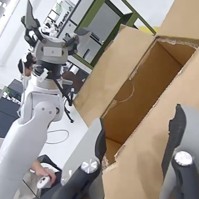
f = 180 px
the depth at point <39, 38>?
414 mm.
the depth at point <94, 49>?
2049 mm.
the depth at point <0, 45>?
6344 mm.
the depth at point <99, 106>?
364 mm.
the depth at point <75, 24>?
1955 mm.
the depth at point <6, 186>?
451 mm.
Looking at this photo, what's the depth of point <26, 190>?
886 mm.
